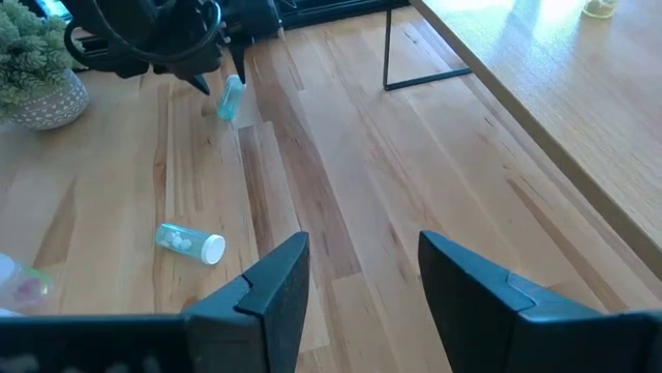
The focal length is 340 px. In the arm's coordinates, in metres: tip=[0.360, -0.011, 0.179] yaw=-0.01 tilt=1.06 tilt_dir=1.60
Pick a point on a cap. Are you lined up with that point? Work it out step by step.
Cap: at (212, 250)
Spot straight below the gripper: (368, 372)
Offset right in the image ≈ -0.137 m
Offset up in the image ≈ 0.097 m
Image right, in the arm's axes = (cos(yaw), sin(yaw)) = (cos(-0.01), sin(-0.01)) = (1.000, -0.010)
Image up, in the arm's axes = (-sin(yaw), cos(yaw)) = (0.010, 1.000)
Move = offset right × image right + offset up × image up = -0.137 × (1.000, -0.010) + 0.097 × (0.010, 1.000) = (-0.136, 0.098) m
Goal = tip + move = (0.360, -0.011) + (-0.136, 0.098) = (0.224, 0.087) m
Distance to move = √((-0.136)² + 0.098²) = 0.168 m
Lined up (within 0.02 m)? 0.168 ≥ 0.02, so no
